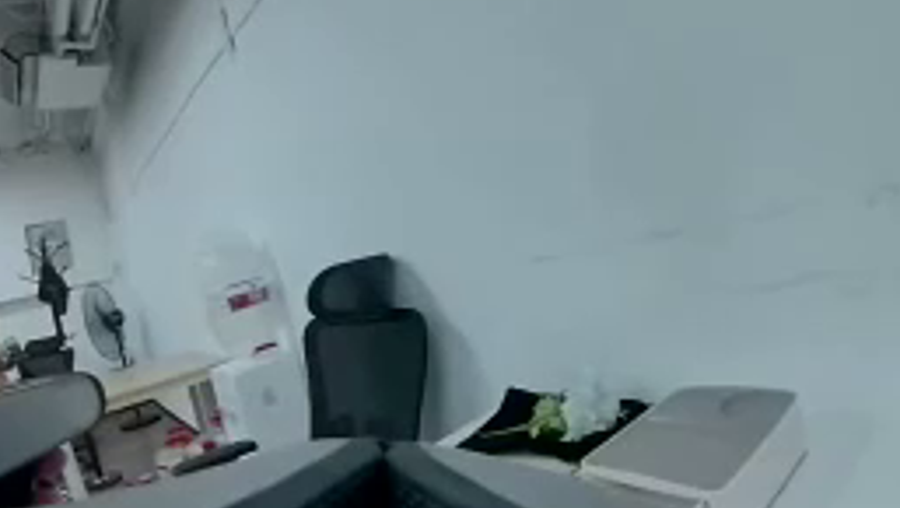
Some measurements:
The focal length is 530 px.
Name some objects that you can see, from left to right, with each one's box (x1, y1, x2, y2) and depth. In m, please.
- standing fan: [81, 284, 133, 368]; 4.427 m
- white box: [207, 347, 312, 448]; 1.844 m
- black office chair: [305, 256, 431, 441]; 1.369 m

